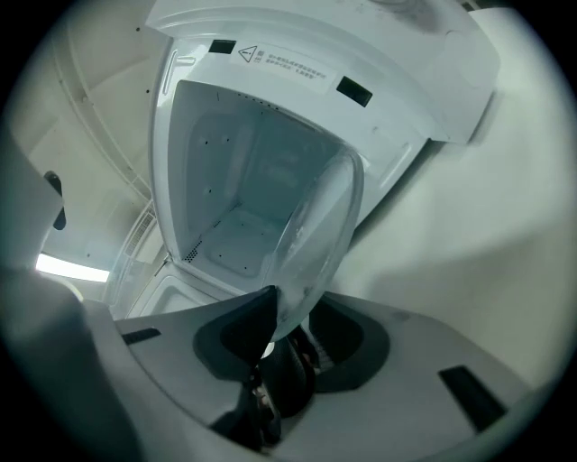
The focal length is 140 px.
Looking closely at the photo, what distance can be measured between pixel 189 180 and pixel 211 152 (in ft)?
0.223

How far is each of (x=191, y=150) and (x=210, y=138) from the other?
0.183 feet

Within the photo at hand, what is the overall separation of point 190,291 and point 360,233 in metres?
0.284

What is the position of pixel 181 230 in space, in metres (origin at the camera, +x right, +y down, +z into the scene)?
(-0.178, 0.005, 0.190)

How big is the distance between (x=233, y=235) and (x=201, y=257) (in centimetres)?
10.8

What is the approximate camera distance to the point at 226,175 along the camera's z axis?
306mm

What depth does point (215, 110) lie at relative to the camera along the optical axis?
0.427 ft

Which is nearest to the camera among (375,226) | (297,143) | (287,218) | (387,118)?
(387,118)

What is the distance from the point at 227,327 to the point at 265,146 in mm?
373

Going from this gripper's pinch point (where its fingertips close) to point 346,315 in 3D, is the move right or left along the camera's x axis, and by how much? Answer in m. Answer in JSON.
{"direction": "right", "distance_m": 0.038}

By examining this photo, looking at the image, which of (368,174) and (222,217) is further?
(222,217)

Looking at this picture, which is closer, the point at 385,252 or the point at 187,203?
the point at 385,252

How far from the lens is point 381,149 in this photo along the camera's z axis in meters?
0.078

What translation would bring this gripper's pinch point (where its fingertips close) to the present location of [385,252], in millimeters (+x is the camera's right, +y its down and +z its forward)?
(88, -32, -6)

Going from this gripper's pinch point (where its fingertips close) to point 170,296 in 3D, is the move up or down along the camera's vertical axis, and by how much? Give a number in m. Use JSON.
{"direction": "down", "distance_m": 0.071}

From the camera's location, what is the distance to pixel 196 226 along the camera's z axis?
0.248 m

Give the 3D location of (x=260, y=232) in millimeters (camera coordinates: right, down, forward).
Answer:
(-88, 14, 397)

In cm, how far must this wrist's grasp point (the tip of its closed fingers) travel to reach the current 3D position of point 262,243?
27.3

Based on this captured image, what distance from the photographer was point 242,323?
2.50 inches

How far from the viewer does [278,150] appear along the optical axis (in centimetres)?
32.4

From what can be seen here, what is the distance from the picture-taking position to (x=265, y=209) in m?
0.437

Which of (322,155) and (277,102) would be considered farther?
(322,155)

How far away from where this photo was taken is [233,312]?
0.212ft

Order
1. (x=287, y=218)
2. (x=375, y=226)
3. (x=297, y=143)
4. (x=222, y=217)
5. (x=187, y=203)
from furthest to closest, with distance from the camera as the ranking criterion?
(x=287, y=218)
(x=222, y=217)
(x=297, y=143)
(x=187, y=203)
(x=375, y=226)

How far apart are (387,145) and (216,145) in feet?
0.836

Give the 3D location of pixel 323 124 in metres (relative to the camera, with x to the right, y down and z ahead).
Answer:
(0.022, -0.069, 0.077)

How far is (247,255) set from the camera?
12.52 inches
